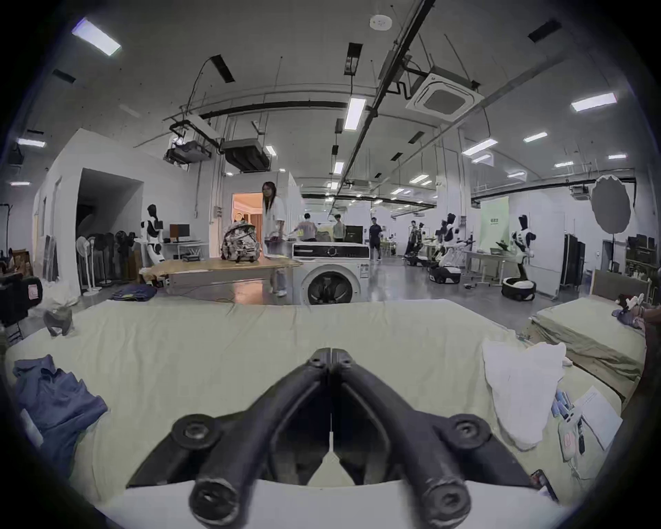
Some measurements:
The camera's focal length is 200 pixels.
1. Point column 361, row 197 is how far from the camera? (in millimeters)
7762mm
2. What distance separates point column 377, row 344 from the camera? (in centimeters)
58.0cm
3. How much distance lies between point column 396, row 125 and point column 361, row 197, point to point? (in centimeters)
324.3cm
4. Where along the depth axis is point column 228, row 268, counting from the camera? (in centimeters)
99.8cm
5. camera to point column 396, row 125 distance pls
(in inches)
224.6in
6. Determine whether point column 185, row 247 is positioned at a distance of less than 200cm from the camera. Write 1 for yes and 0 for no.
0
